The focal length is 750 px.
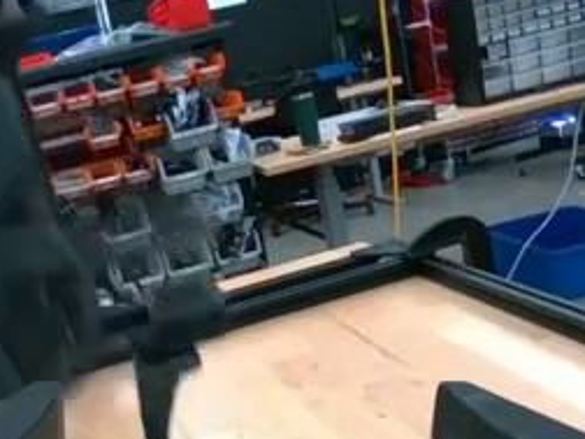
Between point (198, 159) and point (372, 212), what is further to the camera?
point (372, 212)

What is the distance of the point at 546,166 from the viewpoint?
408.2 centimetres

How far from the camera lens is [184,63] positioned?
6.756 ft

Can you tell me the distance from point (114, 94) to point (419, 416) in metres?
1.666

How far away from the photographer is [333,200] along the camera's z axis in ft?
9.165

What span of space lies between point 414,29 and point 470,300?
10.879 feet

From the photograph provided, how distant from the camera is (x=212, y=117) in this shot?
213.6 centimetres

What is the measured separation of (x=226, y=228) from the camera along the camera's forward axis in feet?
7.237

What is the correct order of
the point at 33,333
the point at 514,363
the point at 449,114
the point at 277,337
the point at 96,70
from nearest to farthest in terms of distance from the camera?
the point at 33,333, the point at 514,363, the point at 277,337, the point at 96,70, the point at 449,114

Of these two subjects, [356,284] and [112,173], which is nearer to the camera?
[356,284]

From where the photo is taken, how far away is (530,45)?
8.175ft

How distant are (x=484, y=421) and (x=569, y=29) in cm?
263.2

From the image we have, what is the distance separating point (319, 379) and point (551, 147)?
381.3 cm

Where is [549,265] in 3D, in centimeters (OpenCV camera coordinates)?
(84.8, 16.4, 268.9)

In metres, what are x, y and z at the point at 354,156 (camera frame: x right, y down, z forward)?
(0.167, -0.177, 2.253)

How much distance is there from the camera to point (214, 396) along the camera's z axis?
59.3 cm

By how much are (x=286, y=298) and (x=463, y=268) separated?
0.170 metres

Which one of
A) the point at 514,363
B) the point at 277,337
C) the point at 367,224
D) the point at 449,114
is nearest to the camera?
the point at 514,363

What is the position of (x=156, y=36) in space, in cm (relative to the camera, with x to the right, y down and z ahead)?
(-37.3, -49.6, 204.8)

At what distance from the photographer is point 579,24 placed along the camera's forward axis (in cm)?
253.2

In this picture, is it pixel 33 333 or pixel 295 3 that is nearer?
pixel 33 333

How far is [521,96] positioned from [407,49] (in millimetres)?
1407

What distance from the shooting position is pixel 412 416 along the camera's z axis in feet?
1.683
